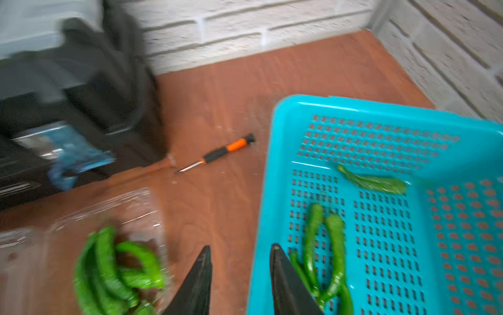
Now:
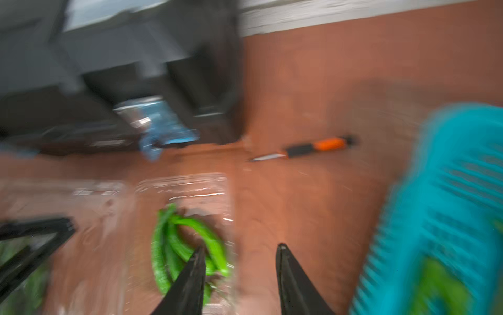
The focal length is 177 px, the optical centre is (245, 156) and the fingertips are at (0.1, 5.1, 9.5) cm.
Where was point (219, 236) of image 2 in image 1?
[153, 251]
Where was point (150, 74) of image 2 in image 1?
[48, 99]
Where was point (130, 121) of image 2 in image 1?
[32, 149]
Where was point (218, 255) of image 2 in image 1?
[151, 266]
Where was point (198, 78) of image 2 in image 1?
[99, 101]
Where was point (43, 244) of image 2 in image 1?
out of view
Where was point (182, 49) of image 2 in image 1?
[78, 76]
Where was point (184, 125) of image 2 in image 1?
[94, 147]
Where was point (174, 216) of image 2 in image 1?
[100, 238]
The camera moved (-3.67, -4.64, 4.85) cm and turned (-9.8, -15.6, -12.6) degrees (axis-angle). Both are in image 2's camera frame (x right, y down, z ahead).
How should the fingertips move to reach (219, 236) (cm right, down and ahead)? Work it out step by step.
In image 1: (153, 251)
Lens distortion: small
Corrected for the turn = (153, 251) rotated by (9.8, 15.6, 12.6) degrees = (199, 194)
Parallax in y = 194 − 236 = -42 px
Pixels from centre = 194 − 156 = 38 px
Depth = (focal length × move down − pixels from centre × move ahead) ÷ parallax = (177 × (-4.64) − 38 × 4.85) ÷ (-42) = (-821.28 − 184.3) ÷ (-42) = -1005.58 ÷ (-42) = 23.9 cm
Right of the camera ≈ -3.5 cm
Down from the camera ≈ 10.1 cm
From the fingertips = (right, down, depth) − fingertips = (-3.5, 10.1, 23.9) − (0.1, 5.1, 9.5) = (-3.6, 5.0, 14.4) cm
Would the fingertips close on that exact spot? no
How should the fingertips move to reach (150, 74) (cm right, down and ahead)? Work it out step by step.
In image 1: (48, 99)
Lens distortion: small
Corrected for the turn = (48, 99) rotated by (9.8, 15.6, 12.6) degrees = (138, 48)
Parallax in y = 48 − 74 = -26 px
Pixels from centre = 48 − 156 = -108 px
Depth = (focal length × move down − pixels from centre × move ahead) ÷ parallax = (177 × (-4.64) − (-108) × 4.85) ÷ (-26) = (-821.28 − (-523.8)) ÷ (-26) = -297.48 ÷ (-26) = 11.4 cm
Right of the camera ≈ -6.1 cm
Down from the camera ≈ -4.9 cm
From the fingertips = (right, down, depth) − fingertips = (-6.1, -4.9, 11.4) − (0.1, 5.1, 9.5) = (-6.2, -10.0, 1.9) cm
Would the fingertips close on that exact spot? no
